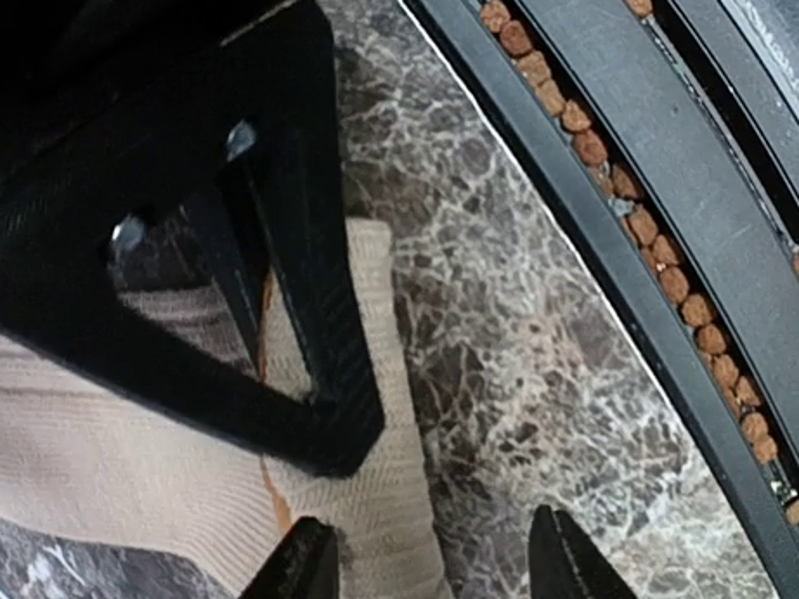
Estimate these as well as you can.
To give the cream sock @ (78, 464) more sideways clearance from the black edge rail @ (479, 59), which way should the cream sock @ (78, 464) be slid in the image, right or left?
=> left
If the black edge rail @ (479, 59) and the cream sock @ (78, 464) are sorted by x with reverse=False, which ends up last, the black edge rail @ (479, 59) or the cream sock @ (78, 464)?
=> the black edge rail
